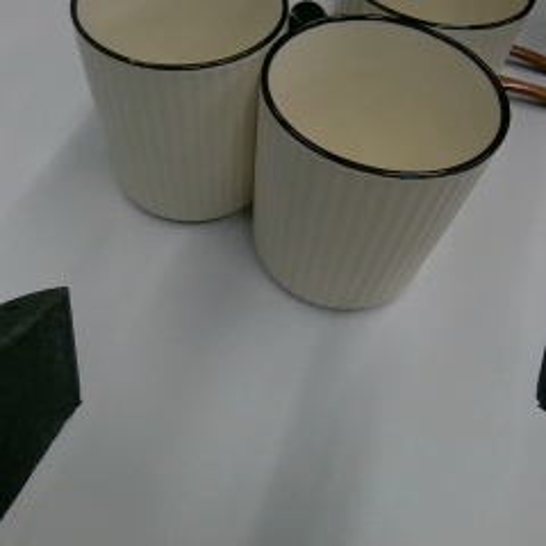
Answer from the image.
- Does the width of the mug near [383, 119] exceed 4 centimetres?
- yes
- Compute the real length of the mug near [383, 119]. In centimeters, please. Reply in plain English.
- I make the mug near [383, 119] about 12.0 centimetres.
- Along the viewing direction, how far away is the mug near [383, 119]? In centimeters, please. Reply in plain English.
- 23.2 centimetres from the camera.
